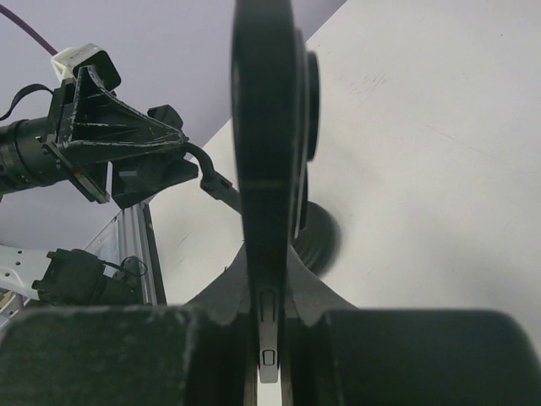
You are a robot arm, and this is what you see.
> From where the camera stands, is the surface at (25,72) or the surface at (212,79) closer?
the surface at (25,72)
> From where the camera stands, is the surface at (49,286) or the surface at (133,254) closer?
the surface at (49,286)
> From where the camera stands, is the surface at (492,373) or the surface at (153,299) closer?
the surface at (492,373)
